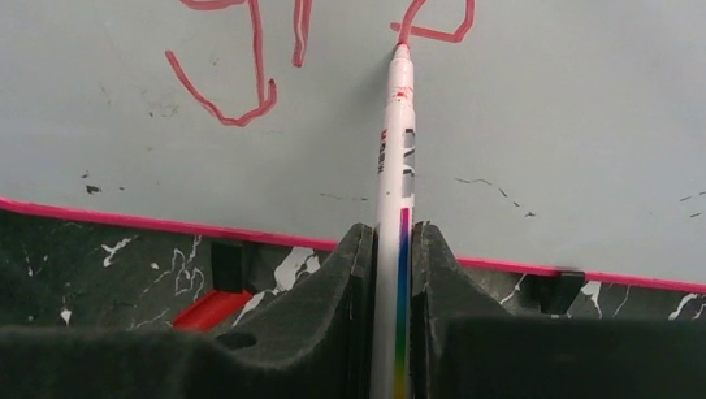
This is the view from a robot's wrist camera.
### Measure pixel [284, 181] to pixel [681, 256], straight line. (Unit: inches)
7.4

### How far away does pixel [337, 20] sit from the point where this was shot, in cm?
18.0

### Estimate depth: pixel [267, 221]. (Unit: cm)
25.3

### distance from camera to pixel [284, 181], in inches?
9.2

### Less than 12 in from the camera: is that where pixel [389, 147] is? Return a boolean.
true

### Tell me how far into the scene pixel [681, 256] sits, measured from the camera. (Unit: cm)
25.1

